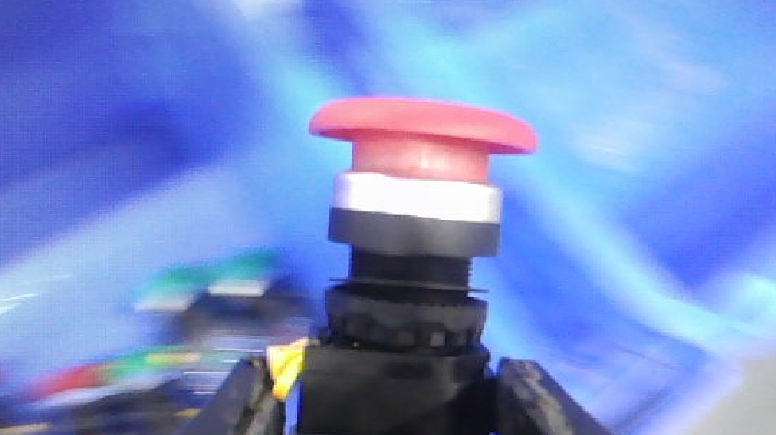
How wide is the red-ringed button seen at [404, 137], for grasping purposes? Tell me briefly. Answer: The red-ringed button seen at [404, 137] measures 1.2 cm across.
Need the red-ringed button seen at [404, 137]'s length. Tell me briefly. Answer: The span of the red-ringed button seen at [404, 137] along its longest direction is 3.8 cm.
